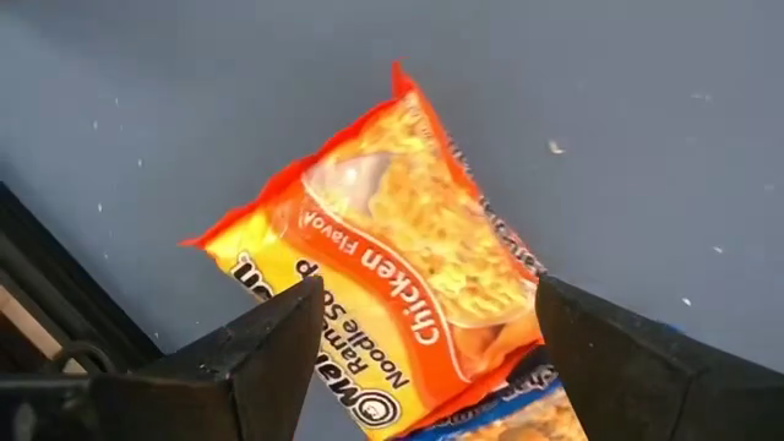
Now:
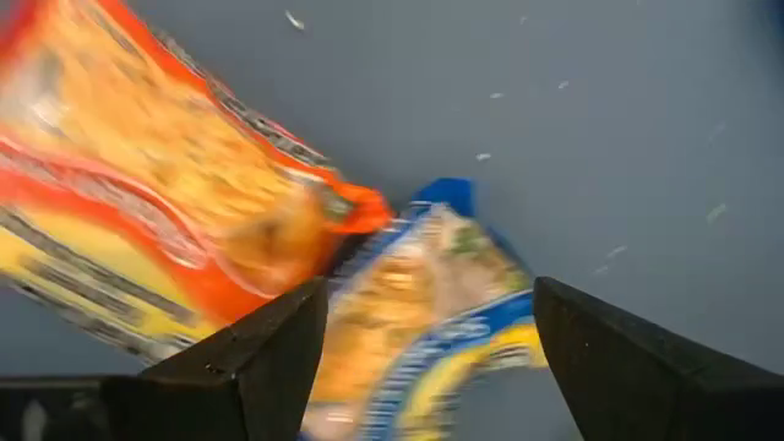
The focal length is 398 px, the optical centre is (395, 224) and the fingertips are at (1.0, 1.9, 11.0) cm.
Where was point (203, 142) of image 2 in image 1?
[472, 247]
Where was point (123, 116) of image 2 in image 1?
[417, 211]
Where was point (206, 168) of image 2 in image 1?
[467, 268]
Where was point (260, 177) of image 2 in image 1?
[508, 286]
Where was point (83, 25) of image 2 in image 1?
[412, 132]
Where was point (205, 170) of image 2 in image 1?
[465, 270]
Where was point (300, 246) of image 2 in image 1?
[511, 346]
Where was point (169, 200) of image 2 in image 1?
[429, 286]
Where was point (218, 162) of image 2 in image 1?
[480, 266]
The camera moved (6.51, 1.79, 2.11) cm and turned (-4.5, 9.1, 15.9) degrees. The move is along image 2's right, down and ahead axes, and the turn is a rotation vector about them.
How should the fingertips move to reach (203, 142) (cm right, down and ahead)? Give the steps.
Match in image 1: (472, 247)
Lens distortion: small
Without the rotation = (472, 247) rotated by (4.5, -9.1, -15.9) degrees = (408, 203)
Disparity in x = 408 - 203 = 205 px
Pixels from centre = 408 - 395 = 13 px
Depth = (focal length × move right - pixels from centre × move ahead) / disparity = (398 × 6.51 - 13 × 2.11) / 205 = (2590.98 - 27.43) / 205 = 2563.55 / 205 = 12.5 cm
Right of the camera = (x - centre x) × depth / focal length = (203 - 395) × 12.5 / 398 = -6.0 cm
Down from the camera = (y - centre y) × depth / focal length = (142 - 224) × 12.5 / 398 = -2.6 cm
Offset = (right, down, depth) - fingertips = (-6.0, -2.6, 12.5) - (1.0, 1.9, 11.0) = (-7.0, -4.5, 1.5) cm
Would closing now pinch that exact spot? no
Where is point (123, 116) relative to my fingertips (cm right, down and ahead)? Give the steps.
Match in image 1: (417, 211)
Lens distortion: small
Without the rotation = (417, 211) rotated by (4.5, -9.1, -15.9) degrees = (346, 183)
Disparity in x = 346 - 123 = 223 px
Pixels from centre = 346 - 395 = -49 px
Depth = (focal length × move right - pixels from centre × move ahead) / disparity = (398 × 6.51 - (-49) × 2.11) / 223 = (2590.98 - (-103.39)) / 223 = 2694.37 / 223 = 12.1 cm
Right of the camera = (x - centre x) × depth / focal length = (123 - 395) × 12.1 / 398 = -8.3 cm
Down from the camera = (y - centre y) × depth / focal length = (116 - 224) × 12.1 / 398 = -3.3 cm
Offset = (right, down, depth) - fingertips = (-8.3, -3.3, 12.1) - (1.0, 1.9, 11.0) = (-9.3, -5.2, 1.1) cm
Would closing now pinch that exact spot? no
